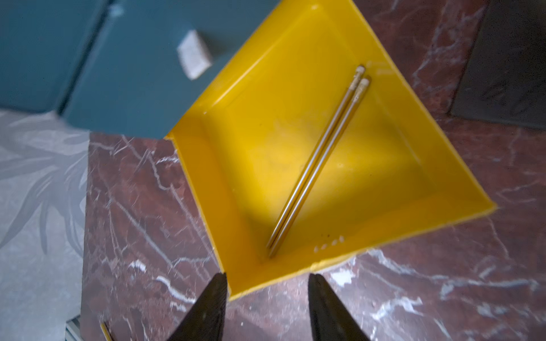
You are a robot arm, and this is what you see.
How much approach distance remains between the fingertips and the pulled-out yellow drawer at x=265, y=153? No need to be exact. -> 14 centimetres
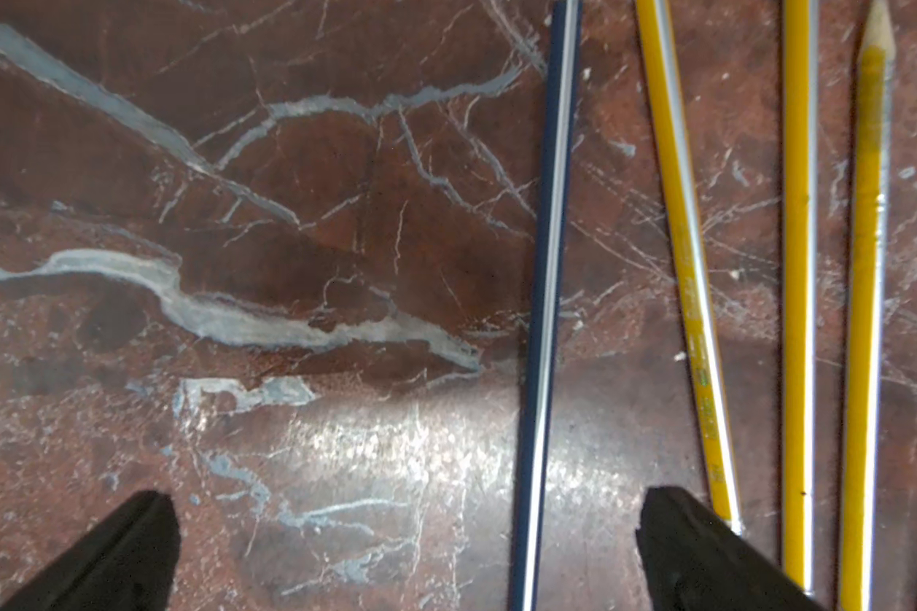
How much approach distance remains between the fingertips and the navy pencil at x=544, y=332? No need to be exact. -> 4 centimetres
